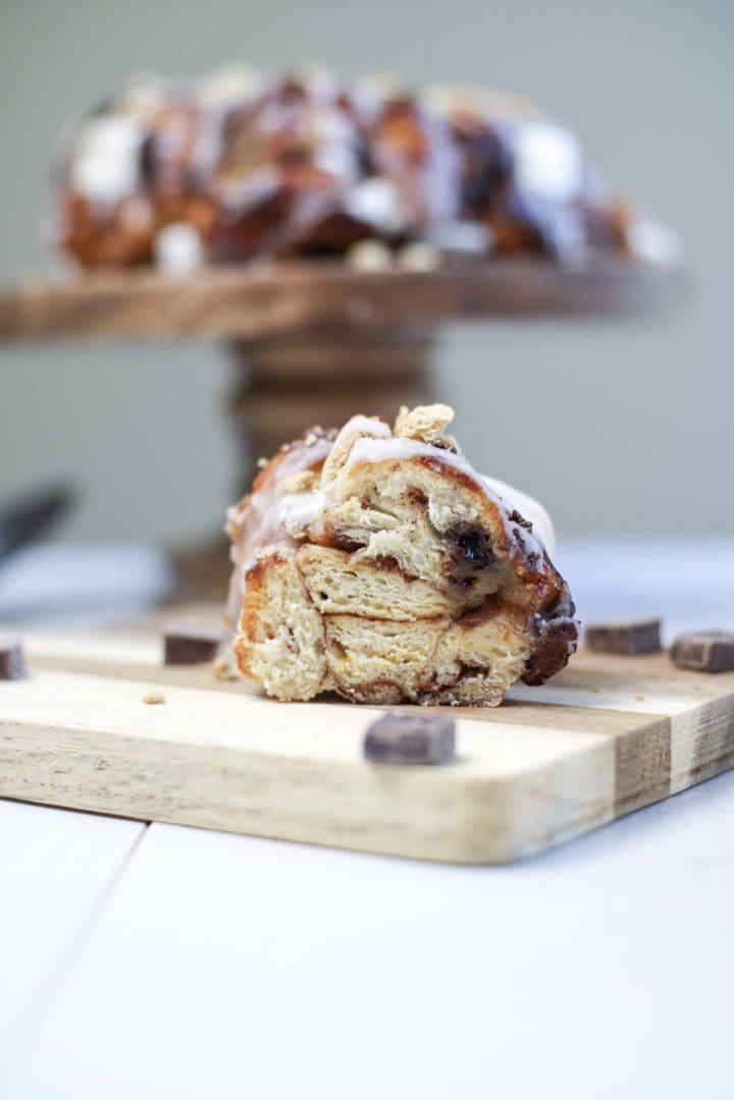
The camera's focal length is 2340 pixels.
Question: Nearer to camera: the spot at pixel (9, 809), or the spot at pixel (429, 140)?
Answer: The spot at pixel (9, 809)

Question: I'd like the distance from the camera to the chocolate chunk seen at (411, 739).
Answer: 53.2 cm

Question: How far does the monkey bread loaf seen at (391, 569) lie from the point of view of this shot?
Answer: 60.6 cm

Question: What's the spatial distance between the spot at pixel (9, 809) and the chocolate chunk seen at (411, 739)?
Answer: 11.5 cm

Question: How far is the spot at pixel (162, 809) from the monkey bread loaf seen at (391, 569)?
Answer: 9.0 cm

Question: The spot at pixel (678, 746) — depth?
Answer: 58.3 cm

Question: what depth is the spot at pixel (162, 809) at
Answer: 56.4 cm

